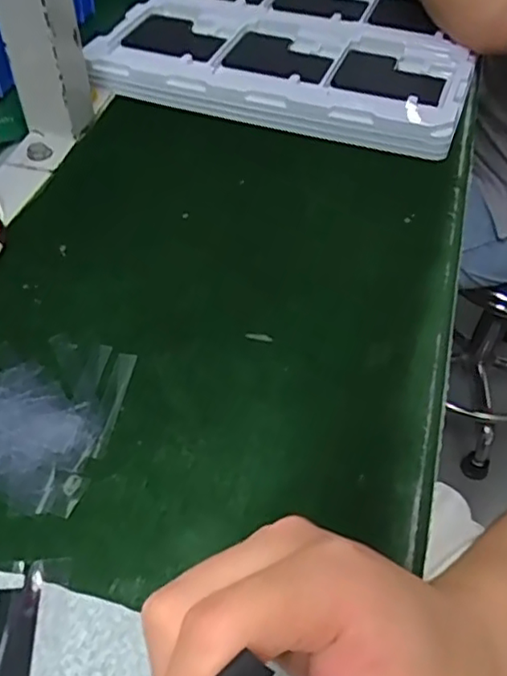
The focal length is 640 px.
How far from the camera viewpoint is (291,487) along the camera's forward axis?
1.034ft

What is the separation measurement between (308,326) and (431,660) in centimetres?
23.0

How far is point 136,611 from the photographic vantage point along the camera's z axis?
278mm

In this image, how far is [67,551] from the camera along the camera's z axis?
0.294 m

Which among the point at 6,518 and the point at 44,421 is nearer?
the point at 6,518

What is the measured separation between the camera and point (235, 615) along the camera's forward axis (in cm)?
15.4

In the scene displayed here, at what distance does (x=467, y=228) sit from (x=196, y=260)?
492mm

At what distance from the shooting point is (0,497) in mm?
311

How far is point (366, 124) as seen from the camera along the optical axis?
47.8cm

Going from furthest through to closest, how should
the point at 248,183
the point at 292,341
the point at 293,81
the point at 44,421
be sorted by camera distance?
1. the point at 293,81
2. the point at 248,183
3. the point at 292,341
4. the point at 44,421

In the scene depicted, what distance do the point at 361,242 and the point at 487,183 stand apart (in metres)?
0.430

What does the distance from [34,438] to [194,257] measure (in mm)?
155

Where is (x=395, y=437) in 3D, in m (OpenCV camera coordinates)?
(0.074, 0.052, 0.334)

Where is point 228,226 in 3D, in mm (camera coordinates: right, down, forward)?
(-17, -77, 441)

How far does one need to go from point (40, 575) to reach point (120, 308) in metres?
0.164

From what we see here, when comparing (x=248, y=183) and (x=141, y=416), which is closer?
(x=141, y=416)

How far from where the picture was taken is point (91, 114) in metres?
0.509

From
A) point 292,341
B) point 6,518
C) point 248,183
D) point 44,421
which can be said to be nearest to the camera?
point 6,518

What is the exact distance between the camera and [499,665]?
0.629 ft

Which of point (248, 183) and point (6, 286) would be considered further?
point (248, 183)

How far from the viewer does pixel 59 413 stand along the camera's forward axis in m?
0.340

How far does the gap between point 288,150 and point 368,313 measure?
0.173m

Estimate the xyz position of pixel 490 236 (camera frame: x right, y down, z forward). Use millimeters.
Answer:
(289, -124, 778)
